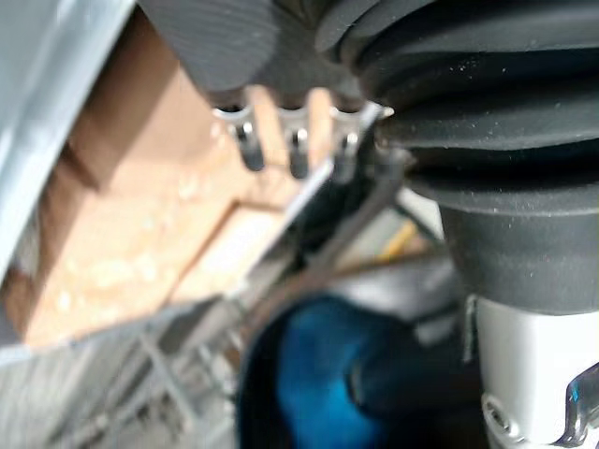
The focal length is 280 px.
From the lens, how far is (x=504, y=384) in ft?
0.24

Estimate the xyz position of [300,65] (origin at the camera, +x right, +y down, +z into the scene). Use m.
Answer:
(-0.002, -0.052, 0.089)

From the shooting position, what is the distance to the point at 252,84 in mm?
99

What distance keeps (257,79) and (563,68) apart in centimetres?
8.0

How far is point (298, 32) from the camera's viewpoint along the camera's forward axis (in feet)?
0.25

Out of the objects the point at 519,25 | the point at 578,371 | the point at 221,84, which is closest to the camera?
the point at 519,25

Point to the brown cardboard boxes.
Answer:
[141, 234]

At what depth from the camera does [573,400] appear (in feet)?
0.23

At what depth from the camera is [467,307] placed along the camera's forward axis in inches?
3.04

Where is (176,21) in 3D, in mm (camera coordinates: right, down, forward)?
(-34, -55, 74)

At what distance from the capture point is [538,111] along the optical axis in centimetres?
4.6

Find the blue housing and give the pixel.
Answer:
(318, 374)

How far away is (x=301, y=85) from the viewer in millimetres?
97

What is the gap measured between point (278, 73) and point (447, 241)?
2.88 inches

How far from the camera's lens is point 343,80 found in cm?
9.5

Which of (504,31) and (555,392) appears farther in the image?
(555,392)

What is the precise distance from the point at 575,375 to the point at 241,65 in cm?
12.3

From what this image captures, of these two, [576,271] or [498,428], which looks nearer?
[576,271]
